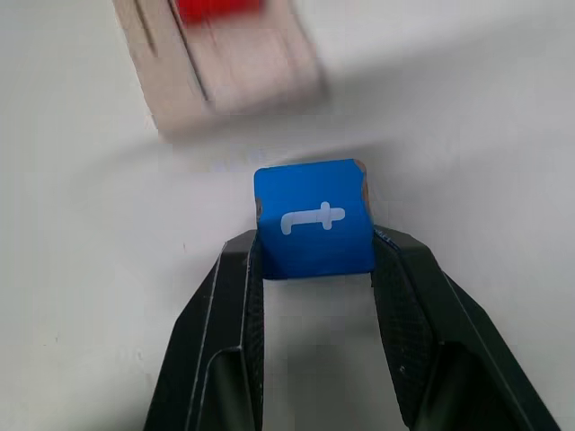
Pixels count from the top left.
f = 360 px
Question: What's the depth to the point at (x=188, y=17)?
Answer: 13.0 centimetres.

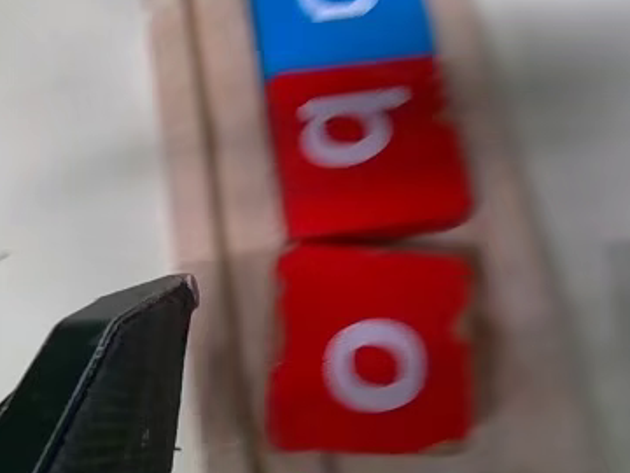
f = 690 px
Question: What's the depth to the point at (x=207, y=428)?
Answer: 11.6 centimetres.

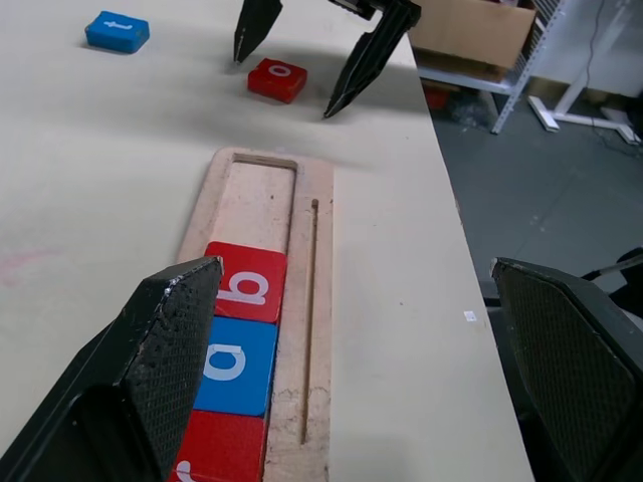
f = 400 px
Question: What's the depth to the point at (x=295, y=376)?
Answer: 12.2 centimetres.

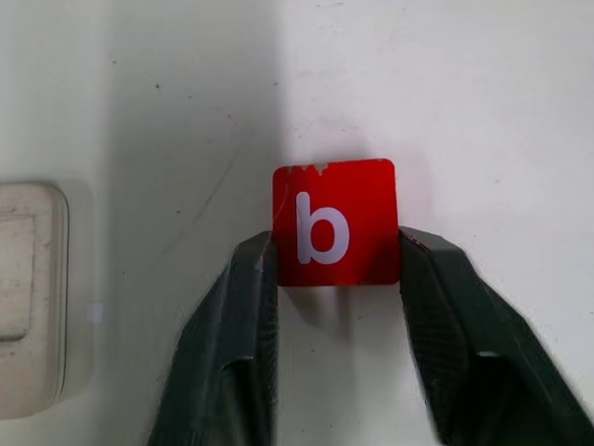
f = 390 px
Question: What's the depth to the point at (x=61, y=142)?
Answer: 12.2 centimetres.

